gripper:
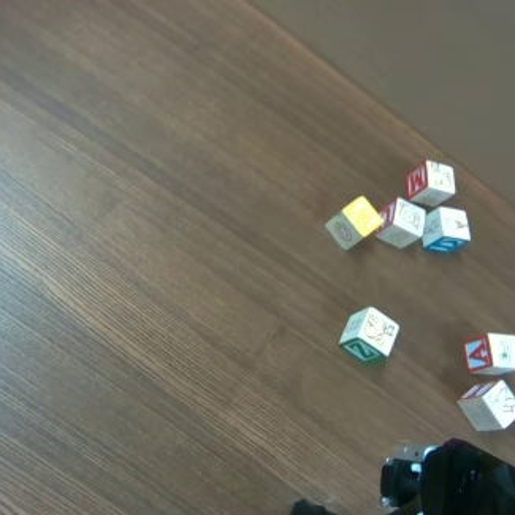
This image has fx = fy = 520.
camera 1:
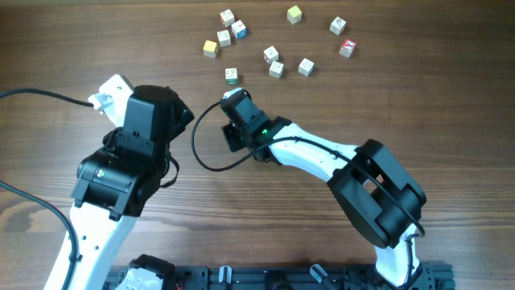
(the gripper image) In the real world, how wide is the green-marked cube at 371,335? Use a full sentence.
Width-wise, the green-marked cube at 371,335 comes in at 3.9 centimeters.

